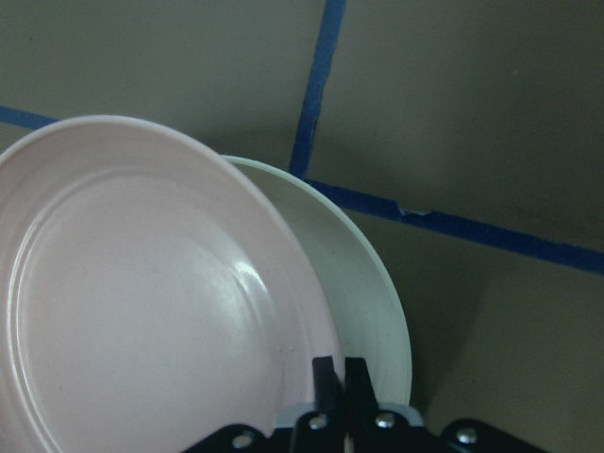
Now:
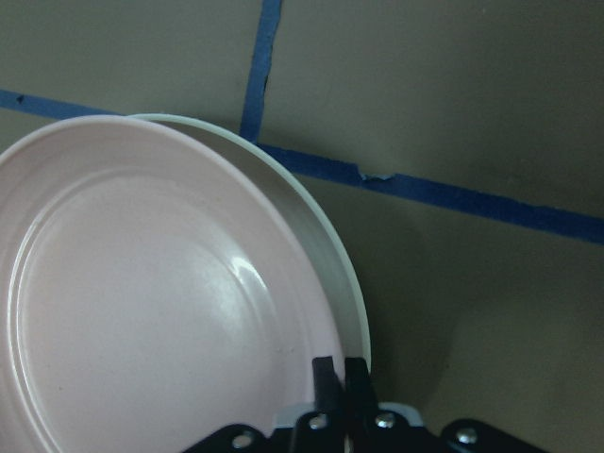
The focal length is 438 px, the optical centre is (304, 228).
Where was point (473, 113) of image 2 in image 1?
[502, 161]
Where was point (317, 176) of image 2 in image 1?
[360, 211]
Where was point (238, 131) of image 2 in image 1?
[287, 168]
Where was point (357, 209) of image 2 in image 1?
[396, 241]
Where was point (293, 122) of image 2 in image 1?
[339, 161]
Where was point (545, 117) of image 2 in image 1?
[566, 166]
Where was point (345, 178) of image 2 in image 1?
[386, 213]
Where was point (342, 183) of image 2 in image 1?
[382, 217]
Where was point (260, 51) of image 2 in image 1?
[310, 97]
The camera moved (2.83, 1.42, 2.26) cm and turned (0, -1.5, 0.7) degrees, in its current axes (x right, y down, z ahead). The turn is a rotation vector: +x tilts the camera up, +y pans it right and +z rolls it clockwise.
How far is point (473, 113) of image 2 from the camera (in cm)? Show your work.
In image 1: (502, 161)
Lens distortion: small
With the camera's turn undone = (502, 161) rotated by (0, 1.5, -0.7) degrees = (515, 158)
Disparity in y = 158 - 113 = 45 px
Pixels from centre = 158 - 228 = -70 px
Depth = (focal length × move down - pixels from centre × move ahead) / disparity = (438 × 1.42 - (-70) × 2.26) / 45 = (621.96 - (-158.2)) / 45 = 780.16 / 45 = 17.3 cm
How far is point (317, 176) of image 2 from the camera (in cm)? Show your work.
In image 1: (360, 211)
Lens distortion: small
With the camera's turn undone = (360, 211) rotated by (0, 1.5, -0.7) degrees = (371, 210)
Disparity in x = 371 - 317 = 54 px
Pixels from centre = 371 - 304 = 67 px
Depth = (focal length × move right - pixels from centre × move ahead) / disparity = (438 × 2.83 - 67 × 2.26) / 54 = (1239.54 - 151.42) / 54 = 1088.12 / 54 = 20.2 cm
